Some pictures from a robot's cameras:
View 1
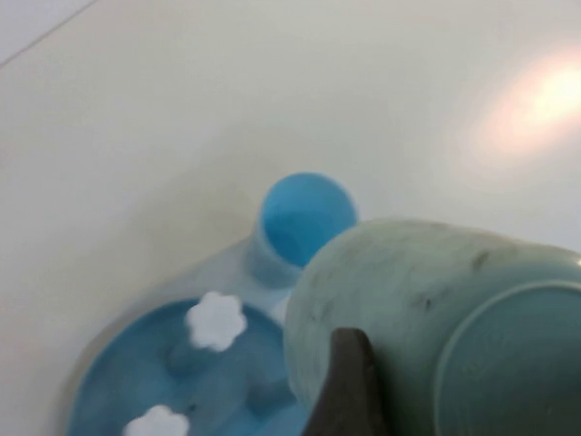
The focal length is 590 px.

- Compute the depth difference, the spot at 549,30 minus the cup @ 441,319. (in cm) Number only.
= 62
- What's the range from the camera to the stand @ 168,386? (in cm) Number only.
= 45
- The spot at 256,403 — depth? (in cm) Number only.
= 46
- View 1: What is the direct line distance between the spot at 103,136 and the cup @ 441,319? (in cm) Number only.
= 47
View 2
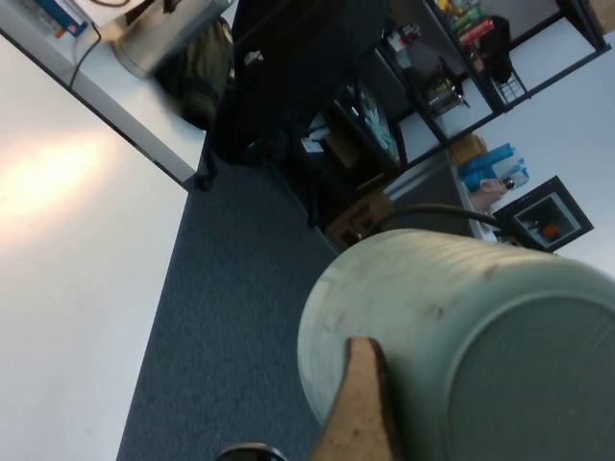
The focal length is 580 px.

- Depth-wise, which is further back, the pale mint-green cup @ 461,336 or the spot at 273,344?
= spot at 273,344
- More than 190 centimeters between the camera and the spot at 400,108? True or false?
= True
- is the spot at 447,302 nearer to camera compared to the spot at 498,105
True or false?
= True
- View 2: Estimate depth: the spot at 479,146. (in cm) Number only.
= 305
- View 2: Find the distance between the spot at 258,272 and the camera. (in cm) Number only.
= 235
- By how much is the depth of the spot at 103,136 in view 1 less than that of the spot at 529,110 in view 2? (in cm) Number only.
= 280
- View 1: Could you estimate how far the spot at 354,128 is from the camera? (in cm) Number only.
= 59
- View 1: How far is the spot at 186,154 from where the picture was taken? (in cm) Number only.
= 53
